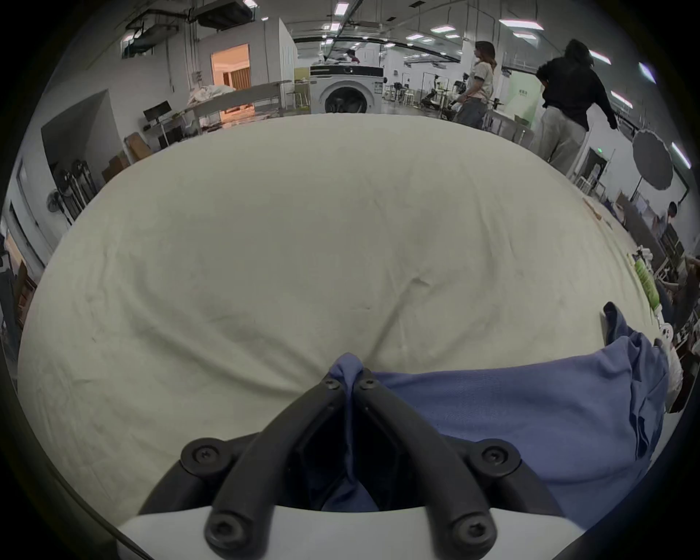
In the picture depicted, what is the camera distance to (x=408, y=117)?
52.9 cm

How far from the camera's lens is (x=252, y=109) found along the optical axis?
4.163 meters

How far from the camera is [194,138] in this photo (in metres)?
0.451
